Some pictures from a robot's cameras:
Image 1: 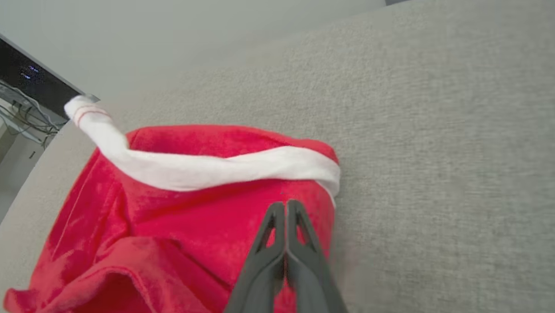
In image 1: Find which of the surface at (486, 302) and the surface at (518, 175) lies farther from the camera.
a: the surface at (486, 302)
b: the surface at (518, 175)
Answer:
b
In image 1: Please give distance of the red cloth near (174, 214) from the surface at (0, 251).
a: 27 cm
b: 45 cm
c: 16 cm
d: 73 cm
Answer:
b
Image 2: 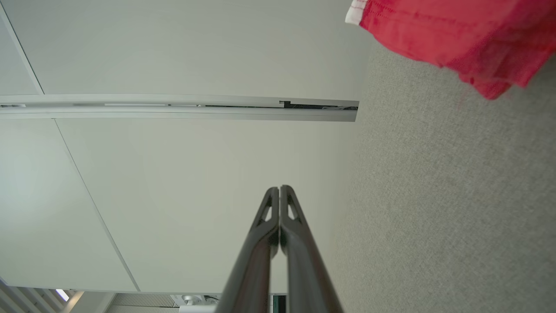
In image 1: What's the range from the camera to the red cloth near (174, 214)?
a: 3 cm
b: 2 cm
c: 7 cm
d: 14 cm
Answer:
d
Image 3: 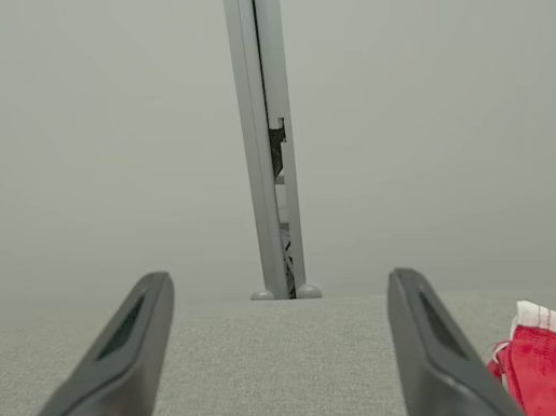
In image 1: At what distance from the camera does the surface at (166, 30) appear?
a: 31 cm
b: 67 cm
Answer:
b
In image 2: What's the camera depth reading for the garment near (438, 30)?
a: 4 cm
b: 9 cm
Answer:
b
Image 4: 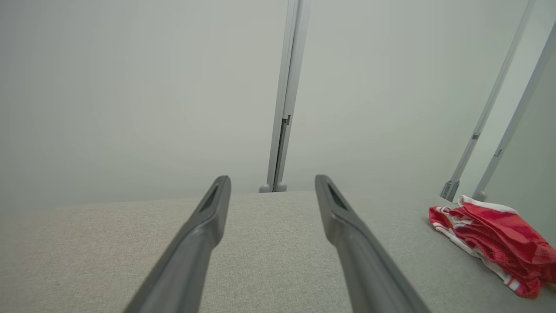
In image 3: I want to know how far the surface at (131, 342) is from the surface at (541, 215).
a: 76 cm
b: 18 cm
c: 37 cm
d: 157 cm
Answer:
a
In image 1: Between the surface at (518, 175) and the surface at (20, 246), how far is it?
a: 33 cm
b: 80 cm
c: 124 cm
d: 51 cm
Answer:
d
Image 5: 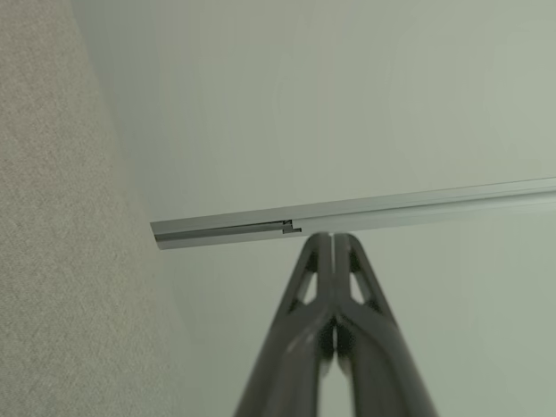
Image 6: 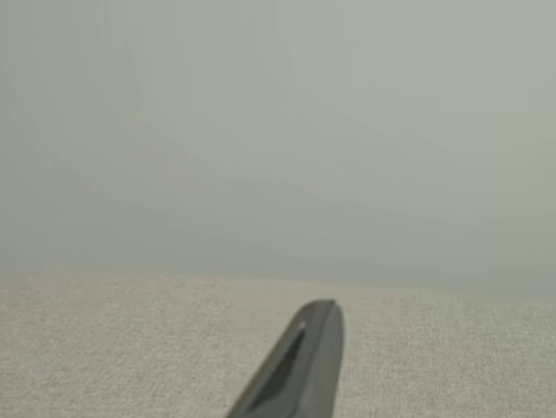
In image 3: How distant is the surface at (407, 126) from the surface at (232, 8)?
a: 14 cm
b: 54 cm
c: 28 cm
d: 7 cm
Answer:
c
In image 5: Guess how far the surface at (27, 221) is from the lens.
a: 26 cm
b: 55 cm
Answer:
a
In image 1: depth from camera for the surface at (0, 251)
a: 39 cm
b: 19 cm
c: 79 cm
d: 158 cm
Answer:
a
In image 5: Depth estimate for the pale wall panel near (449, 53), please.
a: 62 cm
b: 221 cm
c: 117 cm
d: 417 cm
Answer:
a
